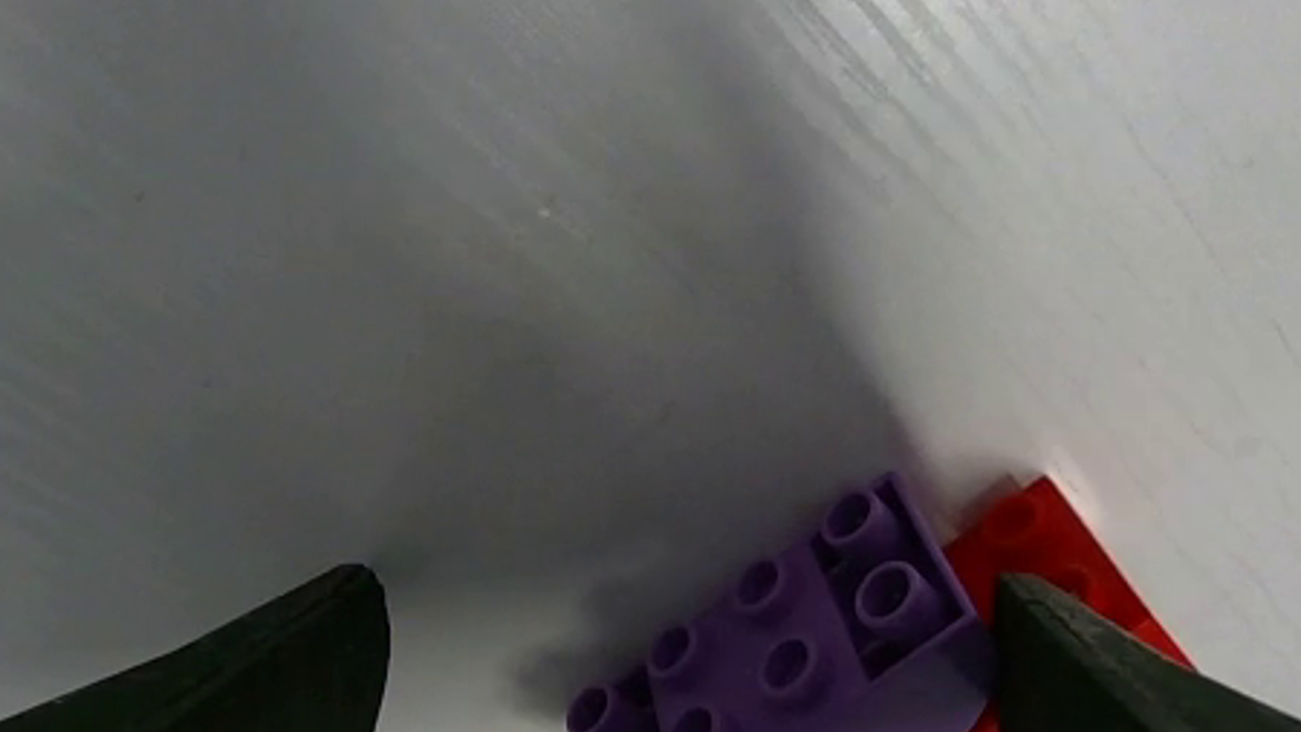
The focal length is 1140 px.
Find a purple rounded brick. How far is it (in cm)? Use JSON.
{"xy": [897, 603], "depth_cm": 14.4}
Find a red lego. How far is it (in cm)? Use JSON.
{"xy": [1030, 530], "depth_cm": 16.2}
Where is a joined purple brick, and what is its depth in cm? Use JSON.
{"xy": [834, 675], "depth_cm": 14.1}
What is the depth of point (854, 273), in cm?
14.2
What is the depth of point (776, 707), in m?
0.14
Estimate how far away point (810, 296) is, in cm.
14.2
